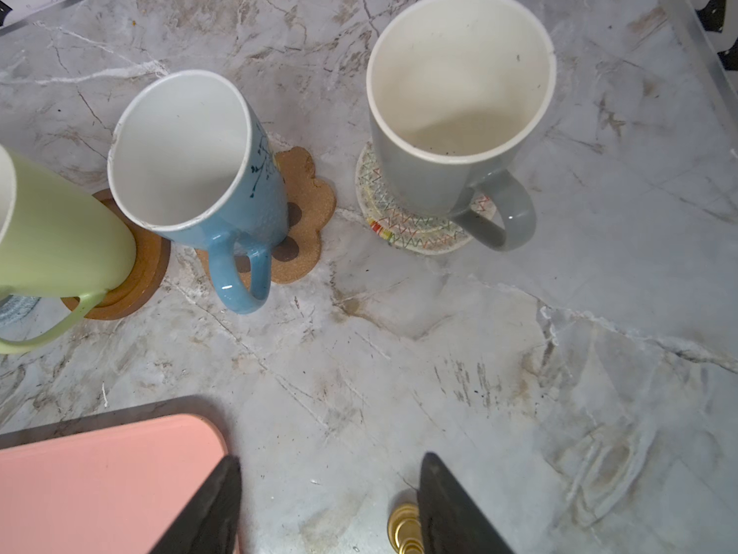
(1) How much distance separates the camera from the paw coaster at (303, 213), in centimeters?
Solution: Estimated at 25.7 cm.
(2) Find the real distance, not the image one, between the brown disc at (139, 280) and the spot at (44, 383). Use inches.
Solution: Around 4.9 in.
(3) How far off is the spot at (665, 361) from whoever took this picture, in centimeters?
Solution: 22.9 cm.
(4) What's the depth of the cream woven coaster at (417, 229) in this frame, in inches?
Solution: Maybe 9.8 in.
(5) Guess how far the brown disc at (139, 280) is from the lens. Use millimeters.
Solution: Depth: 253 mm.
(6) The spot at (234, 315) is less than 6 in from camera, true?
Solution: No
